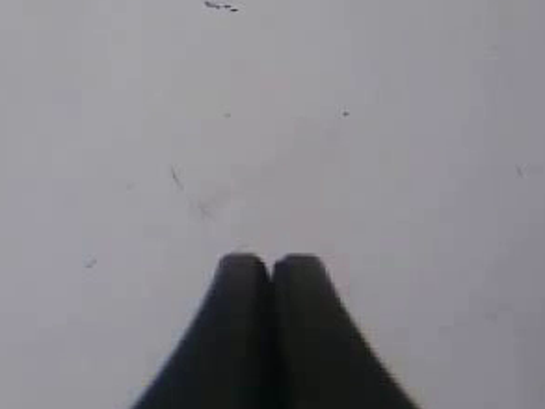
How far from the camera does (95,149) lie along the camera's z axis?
0.282 m

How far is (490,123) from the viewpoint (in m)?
0.251

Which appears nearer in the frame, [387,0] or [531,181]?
[531,181]

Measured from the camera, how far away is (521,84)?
0.837 feet

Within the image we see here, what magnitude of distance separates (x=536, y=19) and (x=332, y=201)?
3.29 inches

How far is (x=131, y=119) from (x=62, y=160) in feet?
0.080

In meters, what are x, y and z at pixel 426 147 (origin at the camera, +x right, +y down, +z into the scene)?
(0.042, -0.016, 0.251)

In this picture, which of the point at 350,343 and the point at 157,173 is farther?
the point at 157,173

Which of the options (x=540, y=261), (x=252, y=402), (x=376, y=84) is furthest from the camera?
(x=376, y=84)

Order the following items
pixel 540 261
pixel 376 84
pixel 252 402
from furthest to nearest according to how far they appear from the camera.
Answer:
pixel 376 84 > pixel 540 261 > pixel 252 402

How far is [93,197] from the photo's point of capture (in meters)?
0.272

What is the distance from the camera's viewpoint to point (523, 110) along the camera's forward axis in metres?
0.250

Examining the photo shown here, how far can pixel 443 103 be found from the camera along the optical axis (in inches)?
10.17

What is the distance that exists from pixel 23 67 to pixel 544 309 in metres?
0.189

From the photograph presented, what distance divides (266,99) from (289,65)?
1.4cm

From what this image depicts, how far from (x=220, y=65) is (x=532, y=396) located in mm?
138

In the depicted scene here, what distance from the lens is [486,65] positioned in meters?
0.262

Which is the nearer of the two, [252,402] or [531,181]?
[252,402]

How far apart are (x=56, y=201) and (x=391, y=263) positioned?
103mm

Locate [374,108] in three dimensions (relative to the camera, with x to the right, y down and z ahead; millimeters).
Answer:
(30, -28, 264)

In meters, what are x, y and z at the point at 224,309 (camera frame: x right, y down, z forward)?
(-0.005, 0.011, 0.101)

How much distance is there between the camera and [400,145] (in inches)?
10.00

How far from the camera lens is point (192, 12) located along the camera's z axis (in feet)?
1.005
